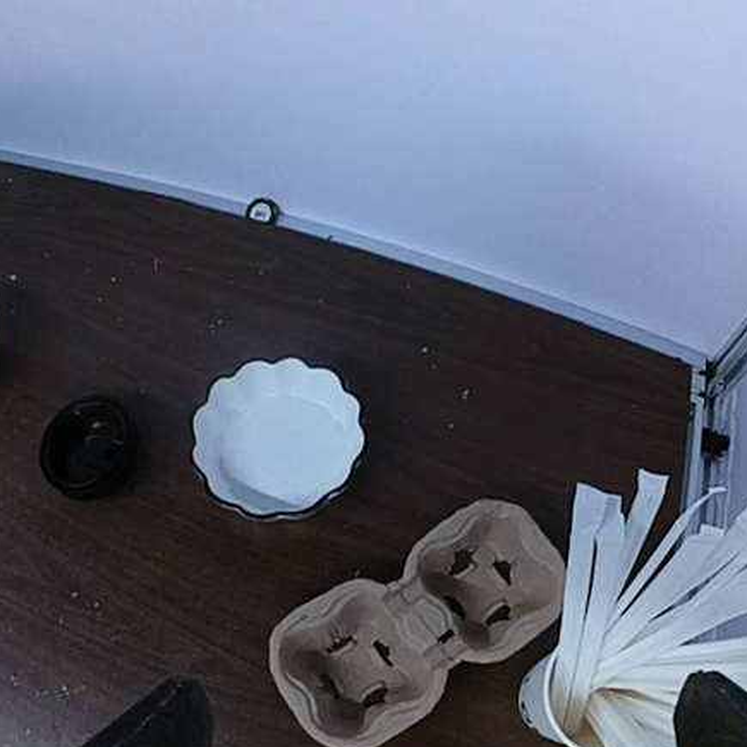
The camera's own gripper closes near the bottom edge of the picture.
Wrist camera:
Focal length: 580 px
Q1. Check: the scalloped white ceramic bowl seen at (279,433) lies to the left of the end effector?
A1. yes

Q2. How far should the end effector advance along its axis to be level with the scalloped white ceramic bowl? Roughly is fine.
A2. 0.36 meters

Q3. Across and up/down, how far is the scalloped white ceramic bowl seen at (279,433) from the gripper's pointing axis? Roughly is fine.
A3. left 0.13 meters; down 0.12 meters

